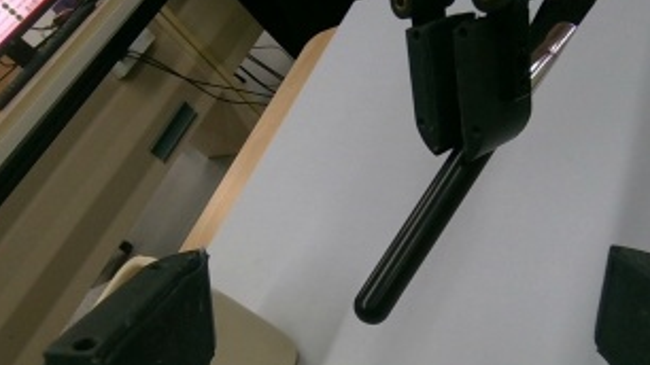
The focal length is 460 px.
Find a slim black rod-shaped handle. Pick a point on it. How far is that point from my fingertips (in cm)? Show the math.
Where the fingertips would meet: pixel (397, 274), depth ≈ 11.4 cm
Slim black rod-shaped handle: pixel (383, 289), depth ≈ 14.5 cm
Ahead = object depth - fingertip depth = 14.5 - 11.4 = 3.1 cm
Right of the fingertips ≈ -0.2 cm
Down from the fingertips ≈ 0.7 cm
Straight-line distance = √(ahead² + right² + down²) = √(3.1² + (-0.2)² + 0.7²) = 3.2 cm
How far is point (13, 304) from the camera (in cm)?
123.0
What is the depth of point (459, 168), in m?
0.15
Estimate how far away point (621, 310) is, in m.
0.09
